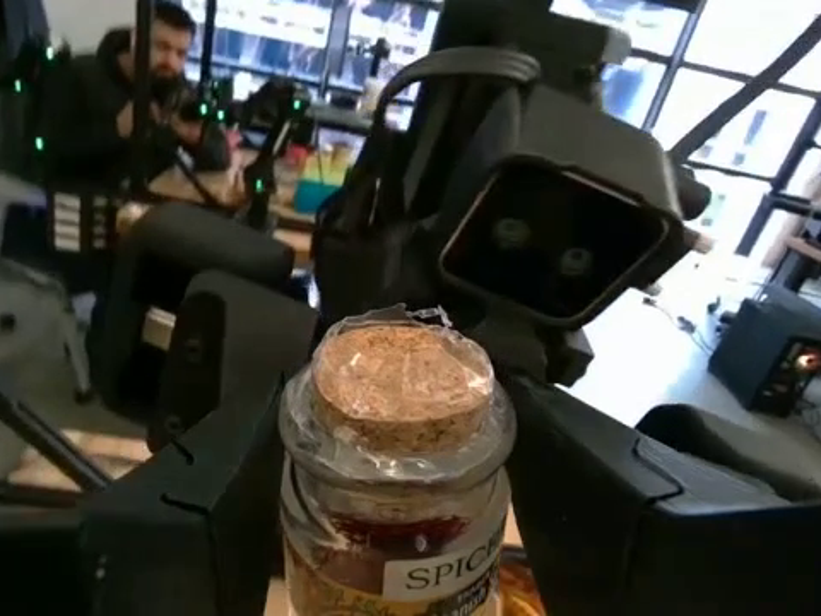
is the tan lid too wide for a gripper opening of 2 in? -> nope
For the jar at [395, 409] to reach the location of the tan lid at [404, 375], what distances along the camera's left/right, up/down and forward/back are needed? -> right: 0.1 in / up: 0.2 in / forward: 0.3 in
